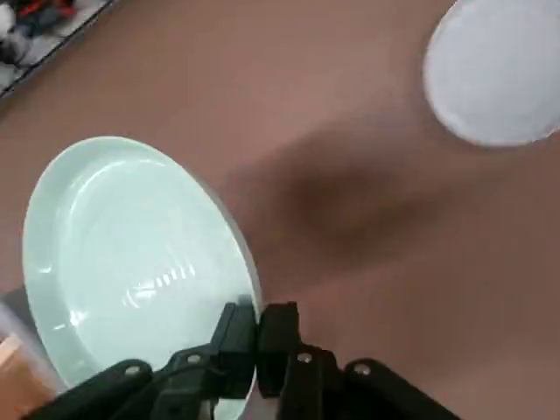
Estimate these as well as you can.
Question: What is the distance between the camera and the spot at pixel [154, 44]? Answer in metres.
Answer: 0.490

Question: camera to the spot at pixel [493, 275] distance pls
Answer in metres.
Answer: 0.453

Question: depth of the spot at pixel [81, 35]
Answer in metres.
Answer: 0.516

Question: Need depth of the spot at pixel [288, 139] from the camera. Answer in metres.
Answer: 0.477

Question: Need depth of the spot at pixel [488, 313] from the camera. Answer in metres.
Answer: 0.468

Question: which is deeper the spot at pixel [370, 250] or the spot at pixel [9, 217]
Answer: spot at pixel [9, 217]

